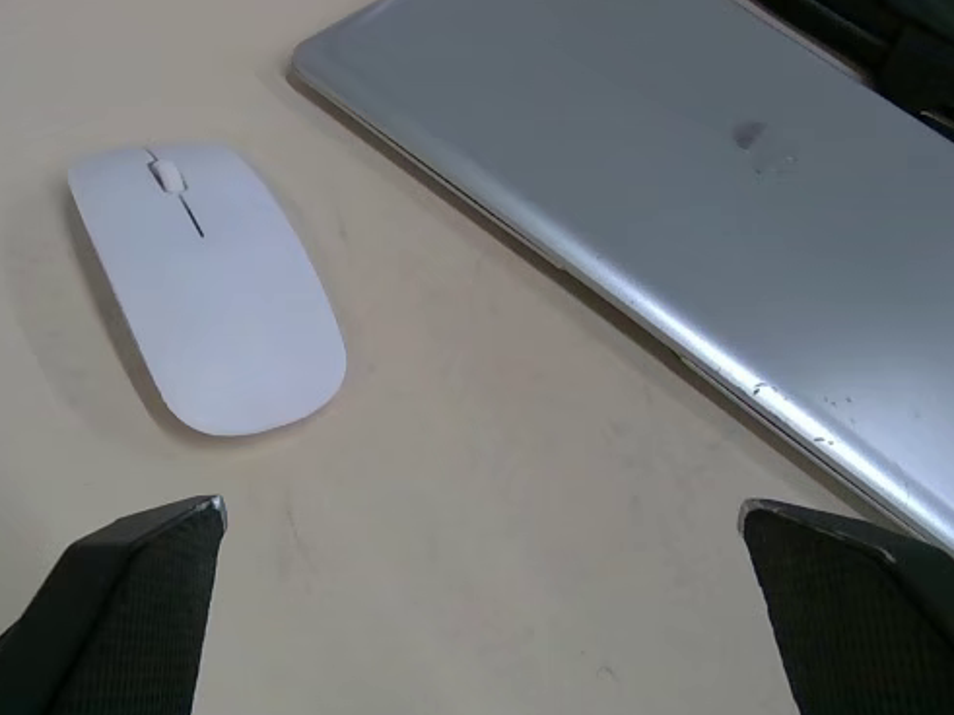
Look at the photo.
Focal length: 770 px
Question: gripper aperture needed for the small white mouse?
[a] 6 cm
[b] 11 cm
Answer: a

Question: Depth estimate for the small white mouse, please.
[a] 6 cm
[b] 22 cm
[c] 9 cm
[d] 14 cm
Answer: b

